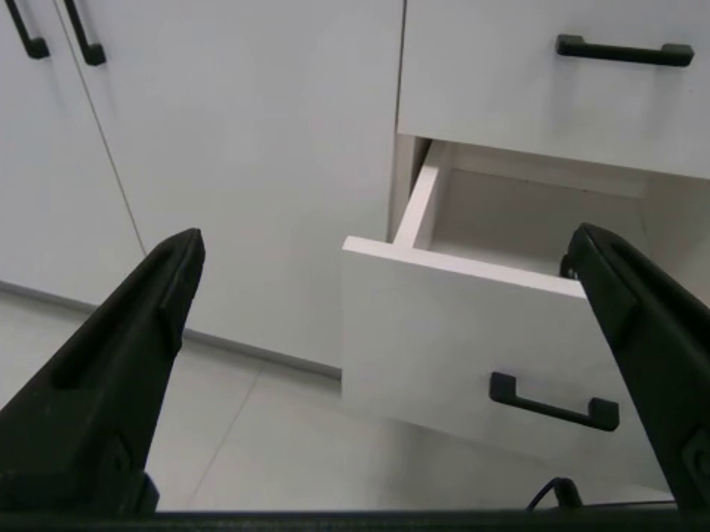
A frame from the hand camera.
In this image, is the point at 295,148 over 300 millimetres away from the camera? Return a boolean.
true
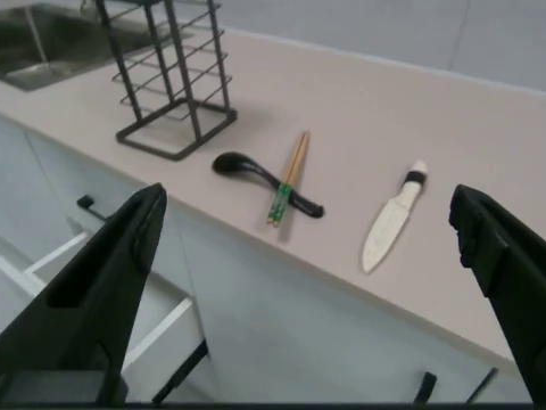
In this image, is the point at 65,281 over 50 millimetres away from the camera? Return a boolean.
true
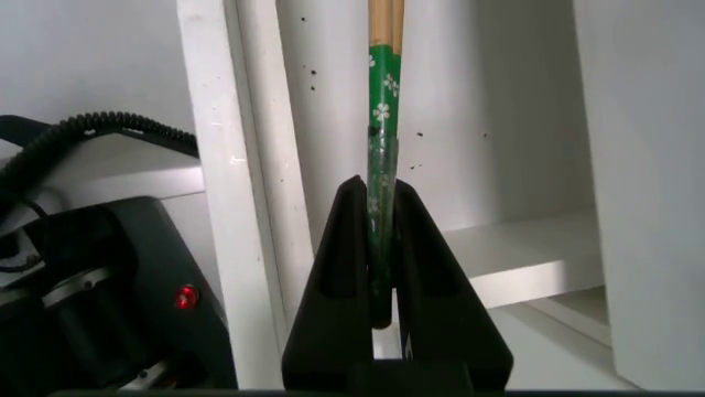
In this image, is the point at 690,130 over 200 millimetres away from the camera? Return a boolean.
false
